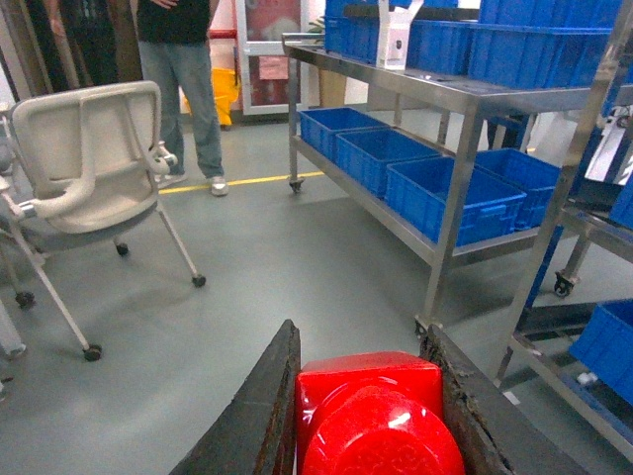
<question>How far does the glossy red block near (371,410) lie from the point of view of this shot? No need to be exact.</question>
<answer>7 centimeters.</answer>
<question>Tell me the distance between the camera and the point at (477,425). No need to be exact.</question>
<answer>6 centimeters.</answer>
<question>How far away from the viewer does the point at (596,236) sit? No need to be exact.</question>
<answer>87 centimeters.</answer>
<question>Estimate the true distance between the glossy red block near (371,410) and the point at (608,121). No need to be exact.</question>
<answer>102 centimeters.</answer>
